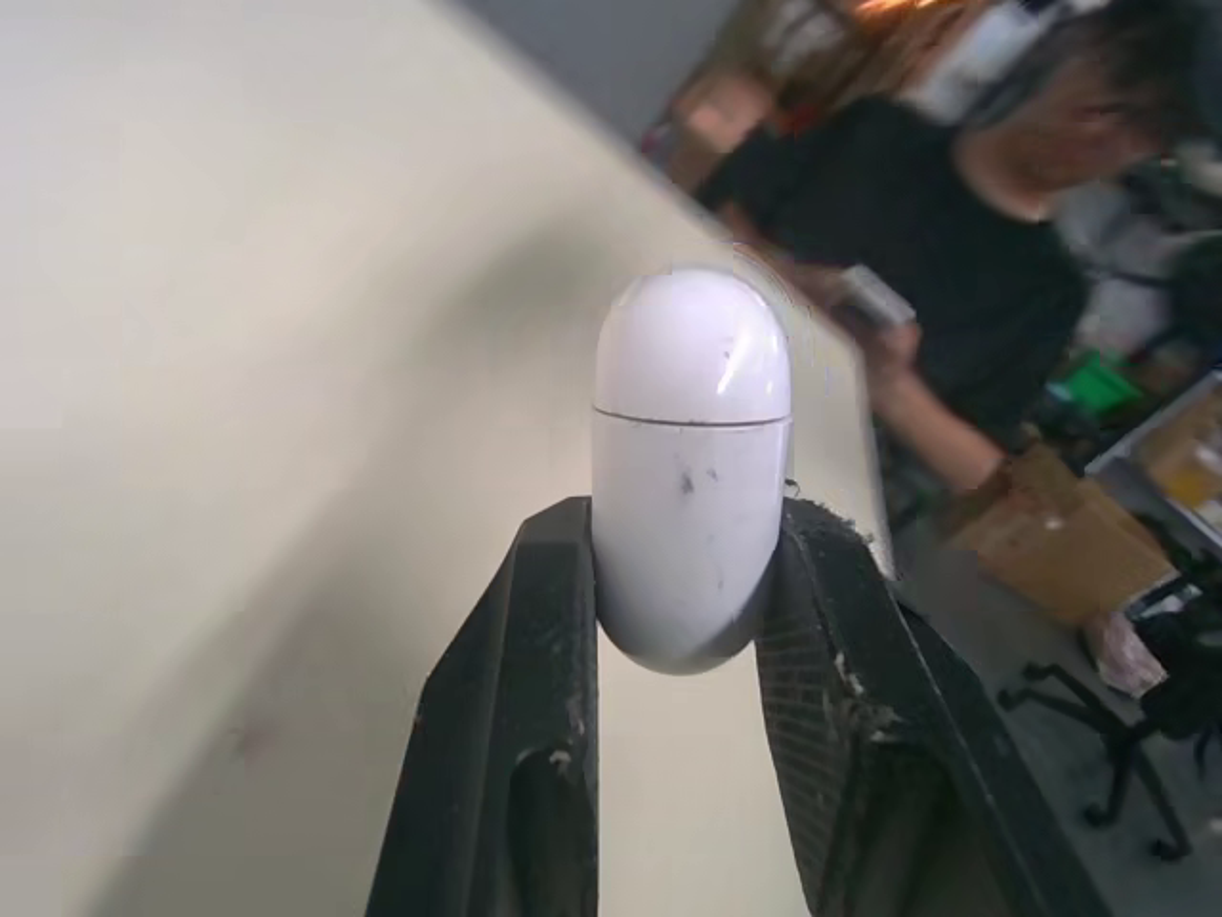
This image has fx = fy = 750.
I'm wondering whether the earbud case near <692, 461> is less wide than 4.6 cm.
Yes.

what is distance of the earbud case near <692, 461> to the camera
7 cm.

